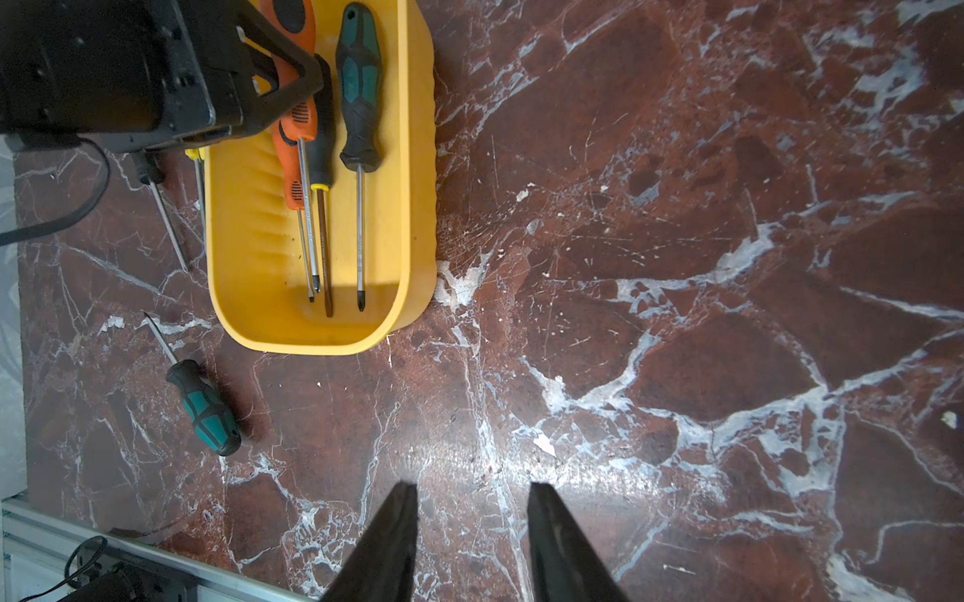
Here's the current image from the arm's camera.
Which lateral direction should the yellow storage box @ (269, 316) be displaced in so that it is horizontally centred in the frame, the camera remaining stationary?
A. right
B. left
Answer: A.
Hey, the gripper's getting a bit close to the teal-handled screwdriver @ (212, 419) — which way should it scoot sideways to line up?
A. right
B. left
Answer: B.
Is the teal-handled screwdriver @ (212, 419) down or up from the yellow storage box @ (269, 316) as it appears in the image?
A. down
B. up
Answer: A.
